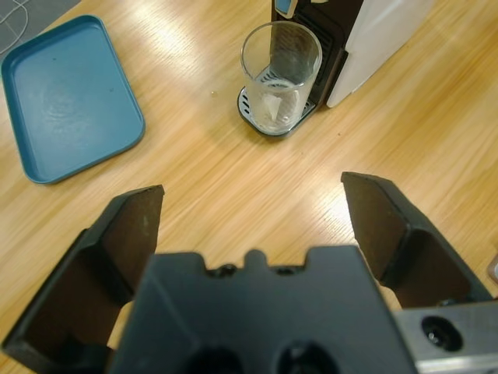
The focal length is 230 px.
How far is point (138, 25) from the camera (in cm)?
34.8
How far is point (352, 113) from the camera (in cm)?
31.3
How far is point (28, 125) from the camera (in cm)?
31.9
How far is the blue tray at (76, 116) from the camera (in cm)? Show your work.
Real size: about 17.0 cm
Opposite edges: (11, 123), (124, 75)
Apparent size = sqrt((124 - 11)^2 + (123 - 75)^2) = 123 px
Distance from the camera = focal length * real size / apparent size = 230 * 17.0 / 123 = 31.8 cm
